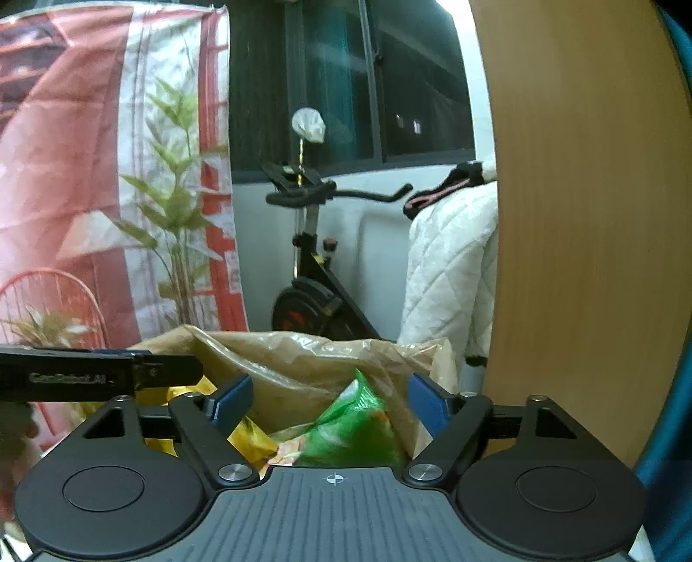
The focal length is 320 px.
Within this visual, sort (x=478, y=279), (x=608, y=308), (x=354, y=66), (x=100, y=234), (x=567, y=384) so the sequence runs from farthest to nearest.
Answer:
(x=354, y=66), (x=100, y=234), (x=478, y=279), (x=567, y=384), (x=608, y=308)

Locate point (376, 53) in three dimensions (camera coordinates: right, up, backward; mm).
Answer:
(203, 1192, -1200)

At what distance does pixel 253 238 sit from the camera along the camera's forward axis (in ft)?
4.927

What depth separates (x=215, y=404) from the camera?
0.293 feet

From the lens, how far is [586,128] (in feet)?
0.896

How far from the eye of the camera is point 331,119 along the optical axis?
1.556 metres

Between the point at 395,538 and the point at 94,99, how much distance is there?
1.112 m

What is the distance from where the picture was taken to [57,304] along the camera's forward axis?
67.0 cm

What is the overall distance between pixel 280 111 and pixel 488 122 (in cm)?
119.9

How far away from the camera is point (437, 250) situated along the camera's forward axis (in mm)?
646

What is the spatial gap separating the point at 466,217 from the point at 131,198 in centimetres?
89.9

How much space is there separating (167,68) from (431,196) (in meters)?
0.943

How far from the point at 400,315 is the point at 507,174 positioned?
97.6cm

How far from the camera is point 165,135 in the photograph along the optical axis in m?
0.809

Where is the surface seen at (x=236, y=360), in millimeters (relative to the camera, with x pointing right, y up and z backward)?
(-107, -64, -338)

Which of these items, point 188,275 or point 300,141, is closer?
point 188,275

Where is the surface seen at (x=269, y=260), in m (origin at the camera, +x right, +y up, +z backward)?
(-0.324, 0.207, -1.571)

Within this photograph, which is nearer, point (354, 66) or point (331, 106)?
point (354, 66)

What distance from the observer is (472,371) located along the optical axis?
711mm

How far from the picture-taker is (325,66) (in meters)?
1.482

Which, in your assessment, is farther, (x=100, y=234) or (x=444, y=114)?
(x=444, y=114)

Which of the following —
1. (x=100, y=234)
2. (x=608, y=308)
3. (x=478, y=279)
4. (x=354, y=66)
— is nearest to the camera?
(x=608, y=308)

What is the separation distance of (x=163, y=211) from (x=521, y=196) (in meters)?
0.937
